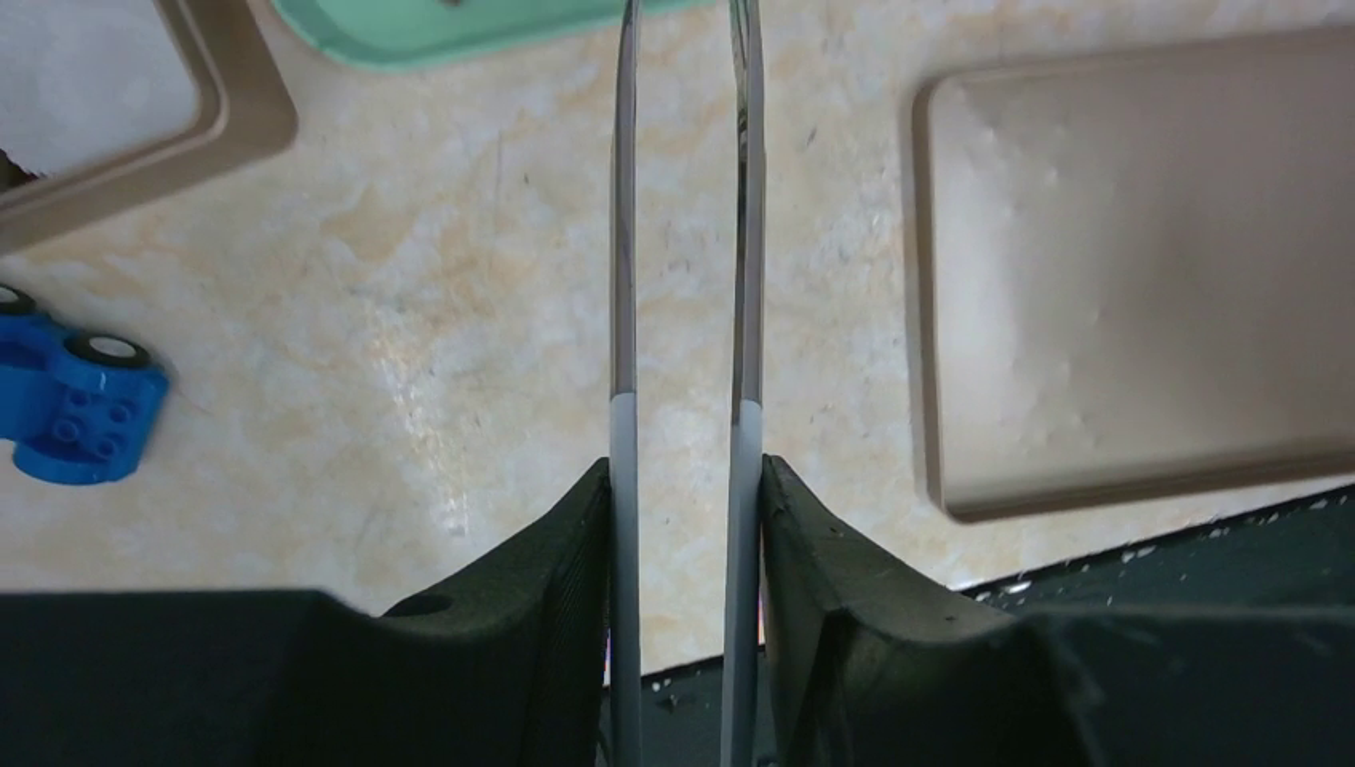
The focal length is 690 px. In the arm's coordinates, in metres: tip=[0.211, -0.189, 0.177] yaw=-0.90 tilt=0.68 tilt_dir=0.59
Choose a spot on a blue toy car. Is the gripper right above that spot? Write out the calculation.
Blue toy car: at (82, 379)
Where the gripper would land: (665, 356)
Offset right in the image: about -0.232 m
Offset up in the image: about -0.002 m
Image right, in the arm's axes = (cos(yaw), sin(yaw)) = (cos(-0.90), sin(-0.90)) = (0.622, -0.783)
Image up, in the arm's axes = (-sin(yaw), cos(yaw)) = (0.783, 0.622)
Move = offset right * image right + offset up * image up = -0.232 * (0.622, -0.783) + (-0.002) * (0.783, 0.622) = (-0.146, 0.180) m
Target = tip + move = (0.211, -0.189) + (-0.146, 0.180) = (0.065, -0.009) m
Distance to move = sqrt((-0.146)^2 + 0.180^2) = 0.232 m
Lined up (within 0.02 m)? 0.232 >= 0.02, so no
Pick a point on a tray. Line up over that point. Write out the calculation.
Tray: at (1136, 264)
Where the gripper would land: (665, 356)
Offset right in the image: about 0.214 m
Offset up in the image: about 0.042 m
Image right, in the arm's axes = (cos(yaw), sin(yaw)) = (cos(-0.90), sin(-0.90)) = (0.622, -0.783)
Image up, in the arm's axes = (-sin(yaw), cos(yaw)) = (0.783, 0.622)
Move = offset right * image right + offset up * image up = 0.214 * (0.622, -0.783) + 0.042 * (0.783, 0.622) = (0.166, -0.141) m
Target = tip + move = (0.211, -0.189) + (0.166, -0.141) = (0.377, -0.330) m
Distance to move = sqrt(0.166^2 + (-0.141)^2) = 0.218 m
Lined up to begin with (within 0.02 m)? 0.218 >= 0.02, so no
